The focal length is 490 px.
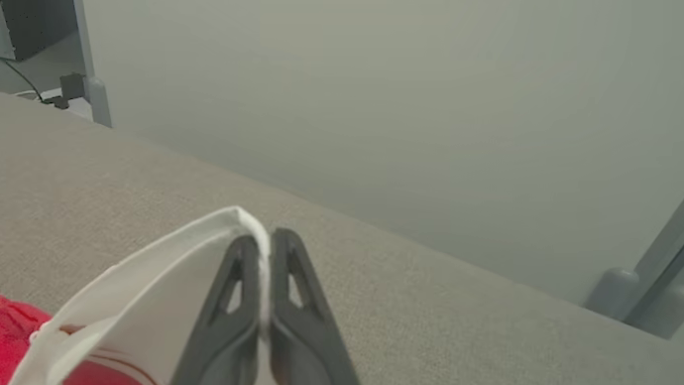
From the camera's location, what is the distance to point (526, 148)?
0.661 m

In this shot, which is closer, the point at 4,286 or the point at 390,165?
the point at 4,286

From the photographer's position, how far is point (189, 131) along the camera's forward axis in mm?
865

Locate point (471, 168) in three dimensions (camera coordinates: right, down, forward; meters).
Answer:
(0.171, -0.034, 0.702)

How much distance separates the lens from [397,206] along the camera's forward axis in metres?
0.782

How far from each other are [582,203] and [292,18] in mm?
445

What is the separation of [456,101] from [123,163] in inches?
16.51

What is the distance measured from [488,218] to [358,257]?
0.362m

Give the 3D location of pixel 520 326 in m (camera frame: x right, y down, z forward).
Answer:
(0.133, 0.101, 0.407)

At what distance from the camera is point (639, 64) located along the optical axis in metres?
0.569

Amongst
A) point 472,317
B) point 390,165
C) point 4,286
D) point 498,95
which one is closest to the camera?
point 4,286

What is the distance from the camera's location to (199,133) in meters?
0.859

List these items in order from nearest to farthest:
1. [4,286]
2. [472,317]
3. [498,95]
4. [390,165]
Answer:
[4,286], [472,317], [498,95], [390,165]

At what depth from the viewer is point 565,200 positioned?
0.683m

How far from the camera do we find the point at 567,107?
0.617 m

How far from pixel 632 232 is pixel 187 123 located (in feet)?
2.236

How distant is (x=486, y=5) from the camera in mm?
584

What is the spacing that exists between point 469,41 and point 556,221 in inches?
10.54

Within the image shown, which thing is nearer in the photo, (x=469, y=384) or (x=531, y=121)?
(x=469, y=384)

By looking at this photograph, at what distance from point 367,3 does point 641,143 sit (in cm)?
35.4

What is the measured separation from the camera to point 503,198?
2.335ft

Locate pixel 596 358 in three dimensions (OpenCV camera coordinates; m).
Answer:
(0.182, 0.120, 0.398)
